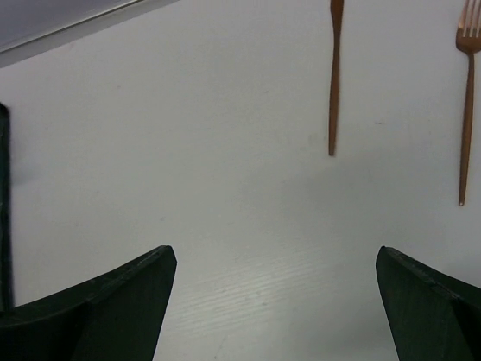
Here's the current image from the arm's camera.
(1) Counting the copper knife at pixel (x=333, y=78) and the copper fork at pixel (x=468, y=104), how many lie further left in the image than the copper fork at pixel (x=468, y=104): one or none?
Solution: one
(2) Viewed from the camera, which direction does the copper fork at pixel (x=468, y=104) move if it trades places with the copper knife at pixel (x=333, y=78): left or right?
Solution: left
